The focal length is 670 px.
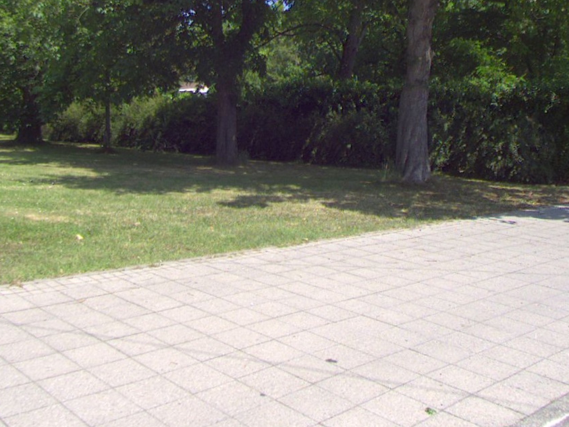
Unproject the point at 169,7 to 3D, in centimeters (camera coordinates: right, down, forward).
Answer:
(-245, -420, 1373)

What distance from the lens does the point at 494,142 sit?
1646cm

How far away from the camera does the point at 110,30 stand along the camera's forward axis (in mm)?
15431

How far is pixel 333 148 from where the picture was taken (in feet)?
71.4

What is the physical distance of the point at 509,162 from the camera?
52.0 feet

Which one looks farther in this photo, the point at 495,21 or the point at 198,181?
the point at 495,21

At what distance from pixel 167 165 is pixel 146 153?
533 centimetres

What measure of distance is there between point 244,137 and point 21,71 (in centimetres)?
926

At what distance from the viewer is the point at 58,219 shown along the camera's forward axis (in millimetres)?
7874

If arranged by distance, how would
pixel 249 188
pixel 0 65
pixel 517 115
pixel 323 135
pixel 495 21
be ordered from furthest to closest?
1. pixel 495 21
2. pixel 0 65
3. pixel 323 135
4. pixel 517 115
5. pixel 249 188

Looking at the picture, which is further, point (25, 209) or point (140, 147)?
point (140, 147)

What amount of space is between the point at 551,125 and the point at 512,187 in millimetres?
2772

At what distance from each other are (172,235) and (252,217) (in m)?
1.62

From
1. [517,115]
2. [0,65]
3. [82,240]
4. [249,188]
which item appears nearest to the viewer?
[82,240]

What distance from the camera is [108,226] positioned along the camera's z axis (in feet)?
25.2

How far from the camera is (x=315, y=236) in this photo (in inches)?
305

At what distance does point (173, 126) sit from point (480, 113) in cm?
1187

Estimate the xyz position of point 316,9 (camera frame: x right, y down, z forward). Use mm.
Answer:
(1130, -6775, 22788)

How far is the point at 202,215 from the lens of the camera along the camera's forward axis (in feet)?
28.6

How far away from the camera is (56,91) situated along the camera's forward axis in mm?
20753

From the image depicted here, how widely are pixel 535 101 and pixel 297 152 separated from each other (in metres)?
7.07

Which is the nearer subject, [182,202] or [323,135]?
[182,202]

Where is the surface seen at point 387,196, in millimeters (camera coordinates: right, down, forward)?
(1719, -281, 11644)
